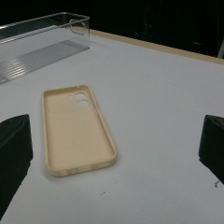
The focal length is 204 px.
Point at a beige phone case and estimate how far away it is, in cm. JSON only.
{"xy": [76, 129], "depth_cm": 27.2}
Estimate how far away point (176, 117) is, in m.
0.287
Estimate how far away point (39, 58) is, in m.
0.424
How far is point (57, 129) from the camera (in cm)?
27.3
